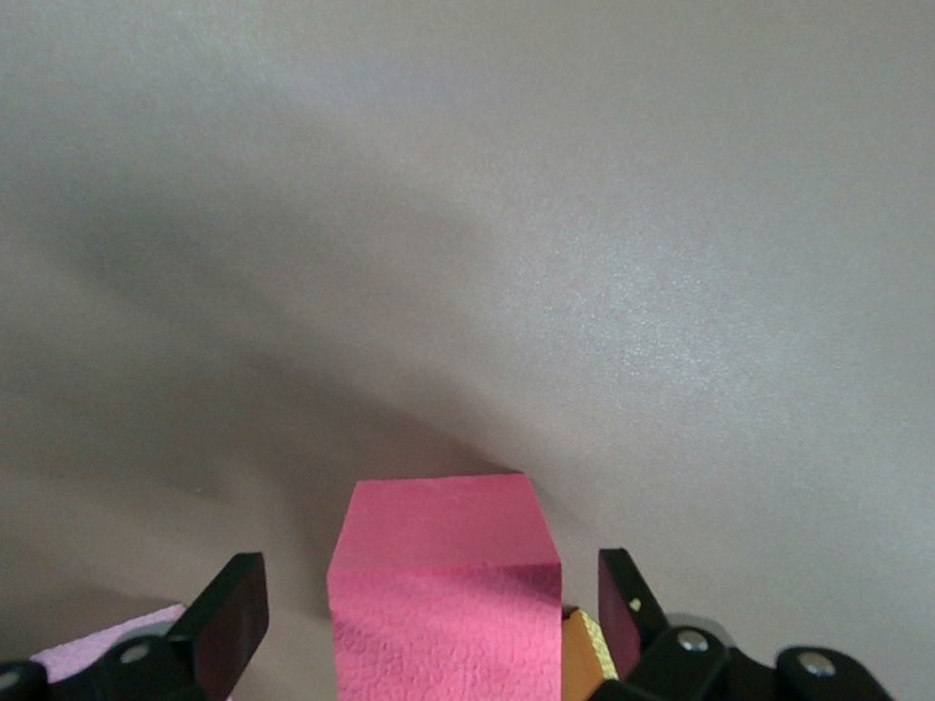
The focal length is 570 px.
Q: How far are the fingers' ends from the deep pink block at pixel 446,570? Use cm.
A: 2.5 cm
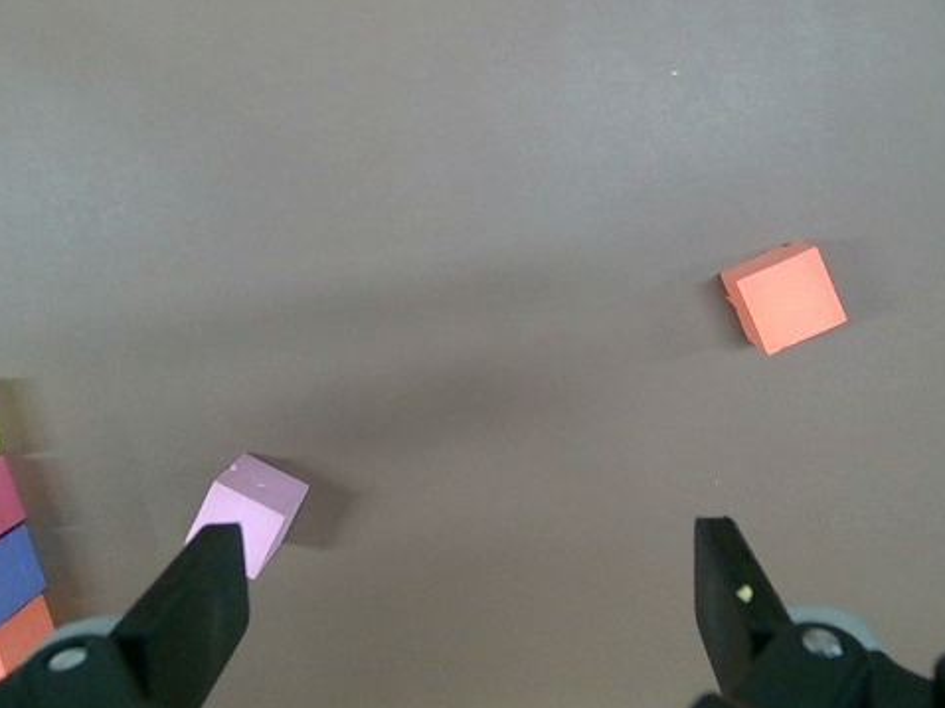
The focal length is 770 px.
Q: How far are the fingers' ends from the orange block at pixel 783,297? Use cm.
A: 42.6 cm
